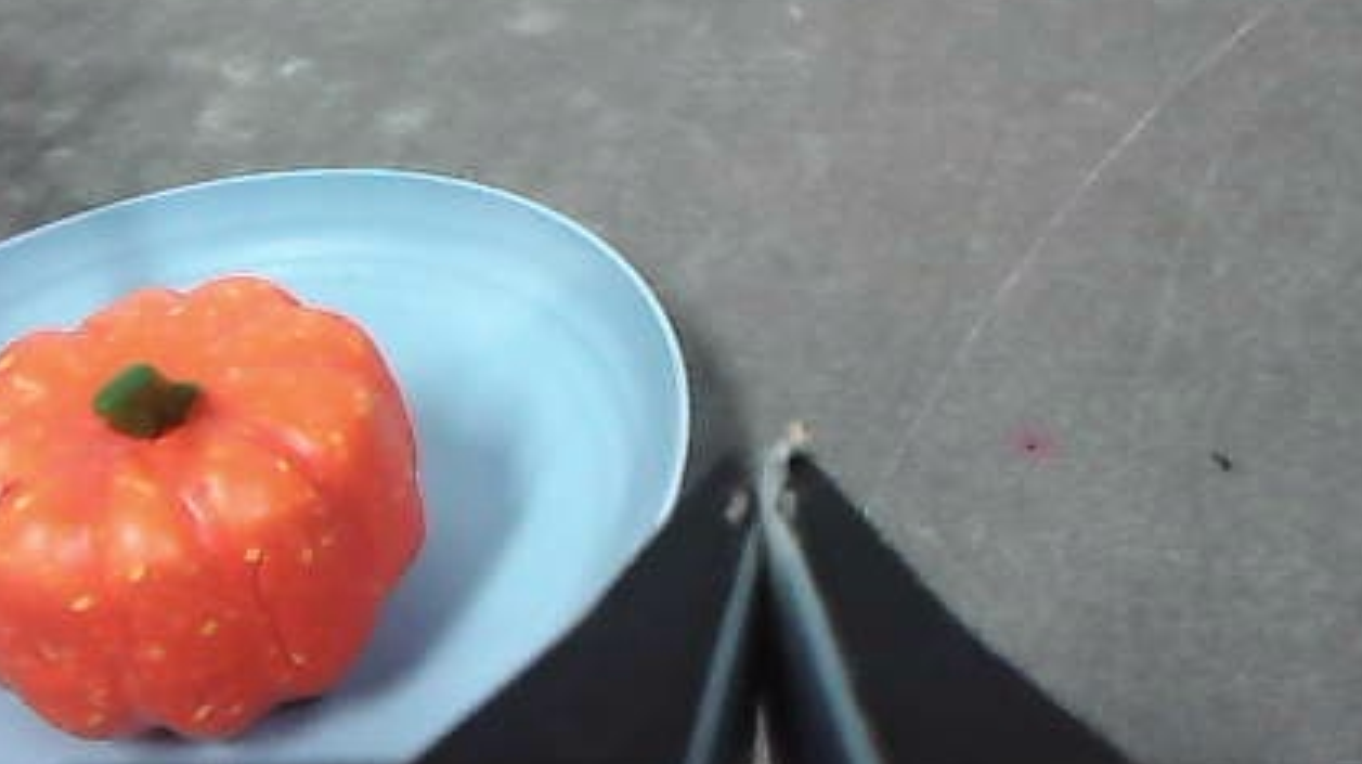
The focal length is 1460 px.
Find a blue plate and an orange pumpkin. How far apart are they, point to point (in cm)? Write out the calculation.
Blue plate: pixel (531, 349), depth ≈ 32.7 cm
Orange pumpkin: pixel (170, 521), depth ≈ 22.6 cm
Offset in the image plane ≈ 4.2 cm
Depth offset = 32.7 − 22.6 = 10.1 cm
Distance = √(offset in the image plane² + depth offset²) = √(4.2² + 10.1²) = 10.9 cm
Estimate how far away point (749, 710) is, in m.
0.113
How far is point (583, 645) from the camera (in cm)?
9.2
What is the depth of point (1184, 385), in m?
0.307
